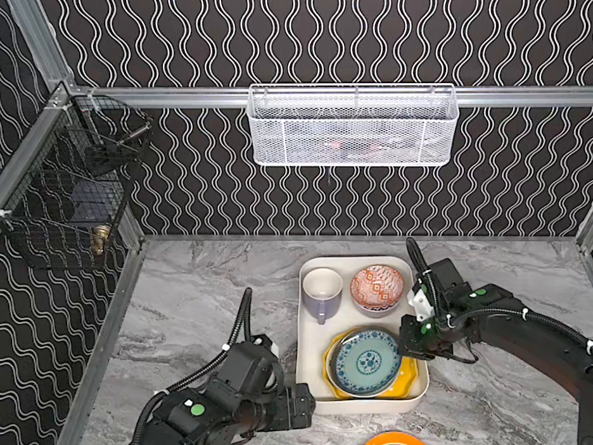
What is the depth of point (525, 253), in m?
1.201
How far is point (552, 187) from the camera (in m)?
1.148
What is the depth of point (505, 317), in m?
0.620
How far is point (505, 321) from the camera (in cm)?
62.0
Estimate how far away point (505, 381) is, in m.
0.975
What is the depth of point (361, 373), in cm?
93.7
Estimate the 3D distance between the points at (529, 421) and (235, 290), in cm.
69.8
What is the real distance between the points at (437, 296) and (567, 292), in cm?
55.0
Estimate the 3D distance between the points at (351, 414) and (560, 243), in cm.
72.4
